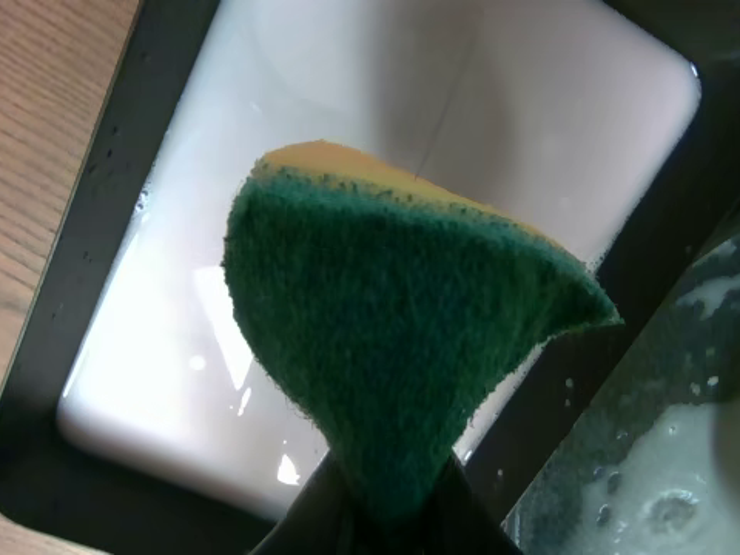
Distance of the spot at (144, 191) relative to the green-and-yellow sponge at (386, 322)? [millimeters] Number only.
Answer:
152
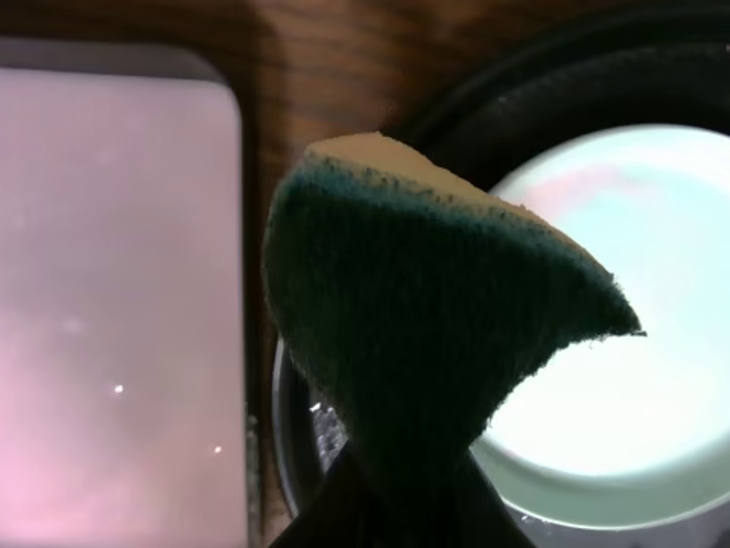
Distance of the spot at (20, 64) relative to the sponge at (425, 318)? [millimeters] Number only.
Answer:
219
